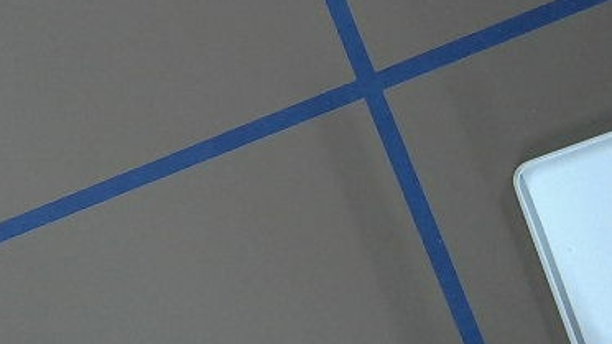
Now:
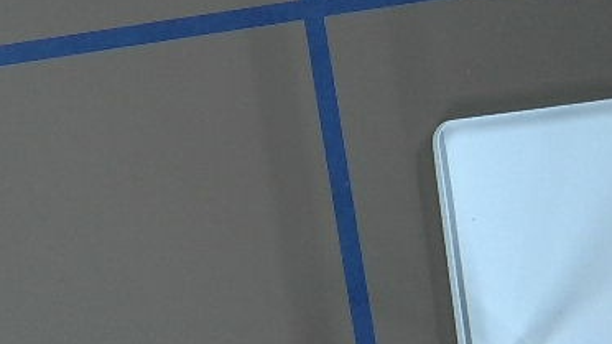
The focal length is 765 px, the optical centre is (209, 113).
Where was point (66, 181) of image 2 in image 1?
[181, 292]
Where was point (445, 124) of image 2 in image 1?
[522, 166]
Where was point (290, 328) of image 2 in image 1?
out of view
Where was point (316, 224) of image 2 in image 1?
[419, 284]
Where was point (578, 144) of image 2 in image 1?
out of view
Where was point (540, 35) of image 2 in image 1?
[598, 59]
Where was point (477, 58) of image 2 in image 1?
[540, 95]
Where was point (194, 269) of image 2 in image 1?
out of view
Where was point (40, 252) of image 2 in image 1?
out of view
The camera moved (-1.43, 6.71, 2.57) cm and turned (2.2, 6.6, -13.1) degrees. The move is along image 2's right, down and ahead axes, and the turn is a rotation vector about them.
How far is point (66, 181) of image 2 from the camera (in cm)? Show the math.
In image 1: (181, 292)
Lens distortion: small
With the camera's turn undone = (181, 292) rotated by (-2.2, -6.6, 13.1) degrees = (48, 304)
Shift in y = 304 − 181 = 123 px
Pixels from centre = 304 − 113 = 191 px
Depth = (focal length × move down − pixels from centre × move ahead) ÷ shift = (765 × 6.71 − 191 × 2.57) ÷ 123 = (5133.15 − 490.87) ÷ 123 = 4642.28 ÷ 123 = 37.7 cm
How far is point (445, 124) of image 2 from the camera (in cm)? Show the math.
In image 1: (522, 166)
Lens distortion: small
With the camera's turn undone = (522, 166) rotated by (-2.2, -6.6, 13.1) degrees = (403, 250)
Shift in y = 250 − 124 = 126 px
Pixels from centre = 250 − 113 = 137 px
Depth = (focal length × move down − pixels from centre × move ahead) ÷ shift = (765 × 6.71 − 137 × 2.57) ÷ 126 = (5133.15 − 352.09) ÷ 126 = 4781.06 ÷ 126 = 37.9 cm
